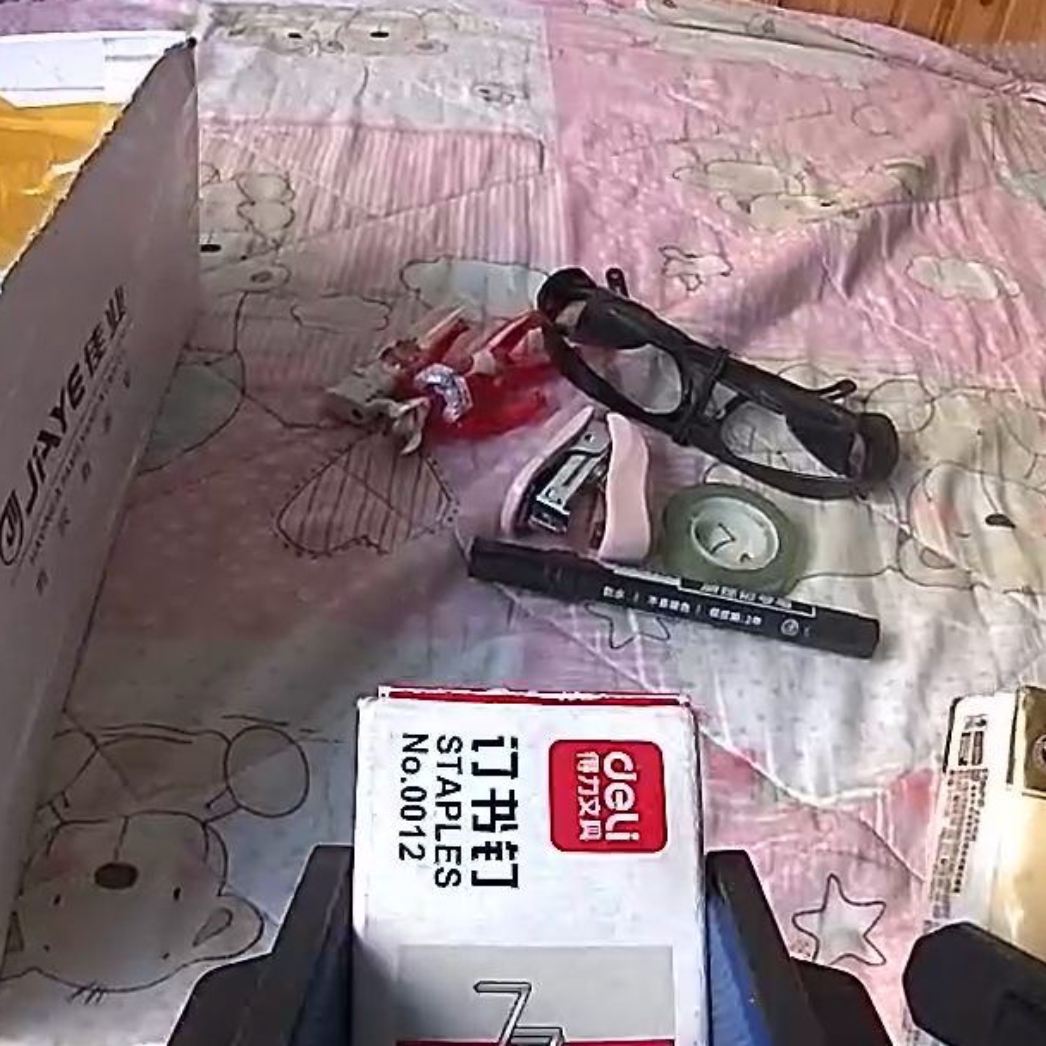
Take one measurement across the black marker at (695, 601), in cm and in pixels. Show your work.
Physical size ≈ 13.7 cm
Edges: (467, 556), (880, 639)
Size in pixels = √((880 − 467)² + (639 − 556)²) = 421 px
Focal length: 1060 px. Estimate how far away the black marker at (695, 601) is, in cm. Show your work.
Depth = focal length × physical size ÷ size in pixels = 1060 × 13.7 ÷ 421 = 34.5 cm
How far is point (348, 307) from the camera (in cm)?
41.8
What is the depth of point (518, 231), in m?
0.47
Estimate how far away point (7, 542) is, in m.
0.23
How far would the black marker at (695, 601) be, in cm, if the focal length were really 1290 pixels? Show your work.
Depth = focal length × physical size ÷ size in pixels = 1290 × 13.7 ÷ 421 = 42.0 cm
